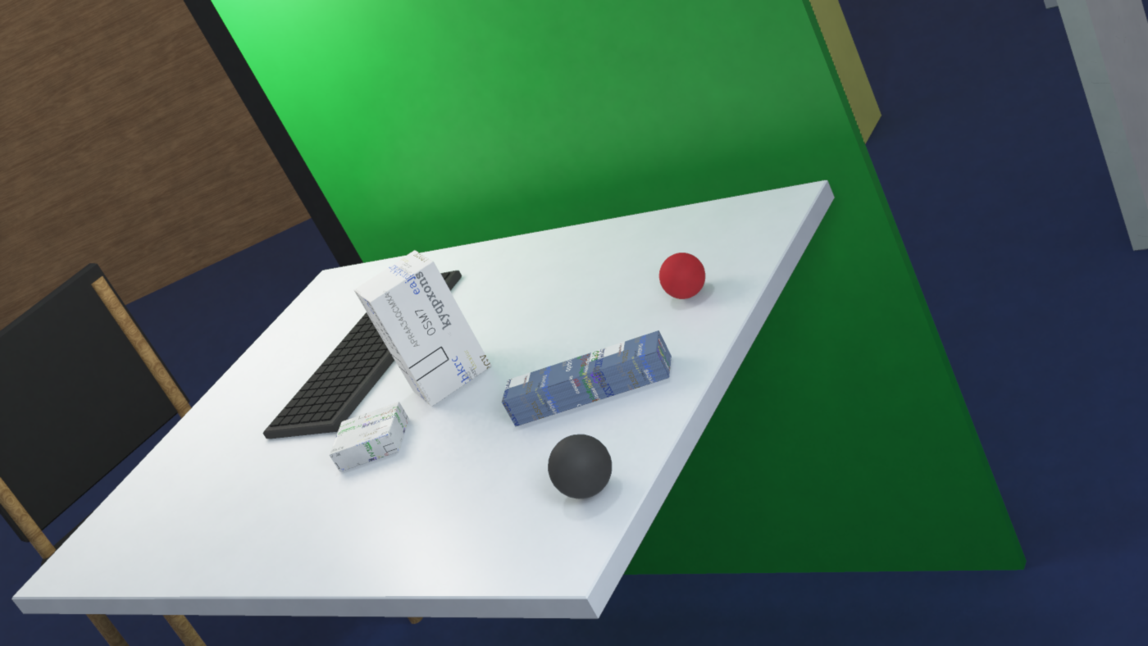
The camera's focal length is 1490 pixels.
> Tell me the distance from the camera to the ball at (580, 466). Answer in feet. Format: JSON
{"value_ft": 4.9}
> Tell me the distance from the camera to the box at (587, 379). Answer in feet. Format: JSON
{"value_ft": 5.6}
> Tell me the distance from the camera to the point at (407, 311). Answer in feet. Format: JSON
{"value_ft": 6.0}
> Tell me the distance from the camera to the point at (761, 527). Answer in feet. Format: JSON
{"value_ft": 8.3}
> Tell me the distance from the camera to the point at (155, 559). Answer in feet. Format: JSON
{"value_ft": 6.1}
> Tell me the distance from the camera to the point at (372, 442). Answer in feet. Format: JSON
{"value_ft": 5.9}
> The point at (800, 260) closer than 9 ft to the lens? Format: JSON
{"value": true}
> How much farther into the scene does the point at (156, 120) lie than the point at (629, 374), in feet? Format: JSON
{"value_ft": 11.3}
